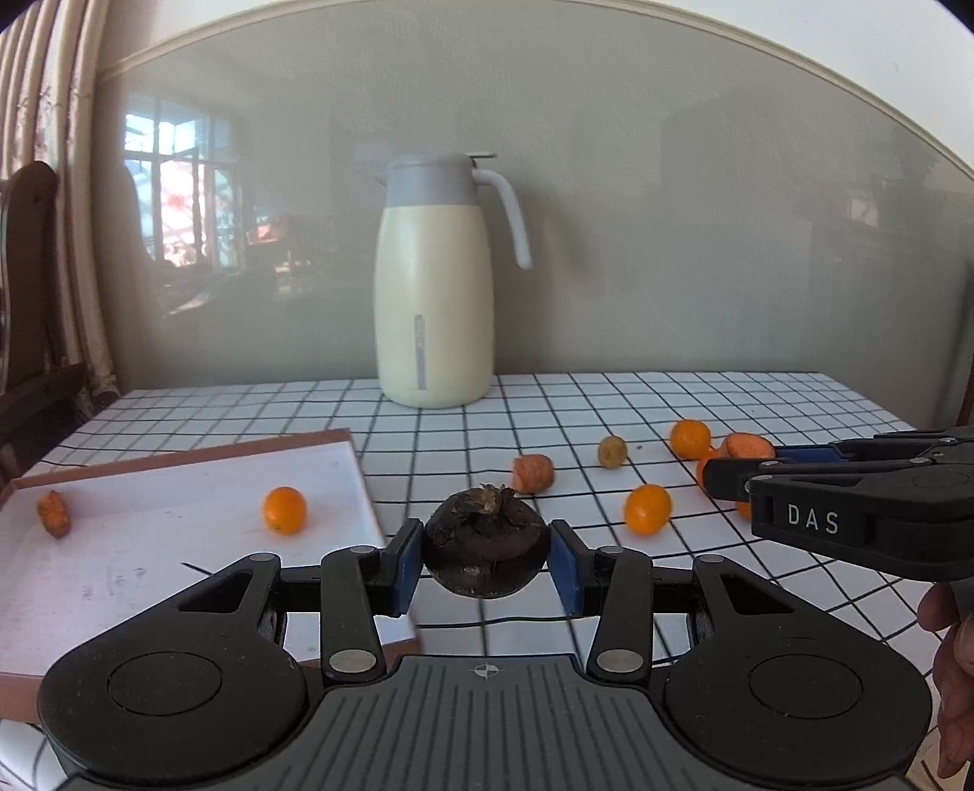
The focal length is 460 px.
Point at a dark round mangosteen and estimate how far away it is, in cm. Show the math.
Position in the image: (485, 544)
Edge pixels: (442, 502), (525, 585)
Span in pixels = √((525 − 442)² + (585 − 502)²) = 117 px
True span ≈ 3.7 cm
Depth = focal length × true span / span in pixels = 460 × 3.7 / 117 = 14.5 cm
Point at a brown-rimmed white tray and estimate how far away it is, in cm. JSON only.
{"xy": [184, 459], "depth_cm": 29.3}
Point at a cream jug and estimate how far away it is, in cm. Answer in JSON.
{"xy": [433, 286], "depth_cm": 43.7}
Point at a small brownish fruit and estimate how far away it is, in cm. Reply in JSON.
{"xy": [612, 451], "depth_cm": 36.5}
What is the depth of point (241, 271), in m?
0.54
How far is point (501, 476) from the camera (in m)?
0.37
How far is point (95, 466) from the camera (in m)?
0.26
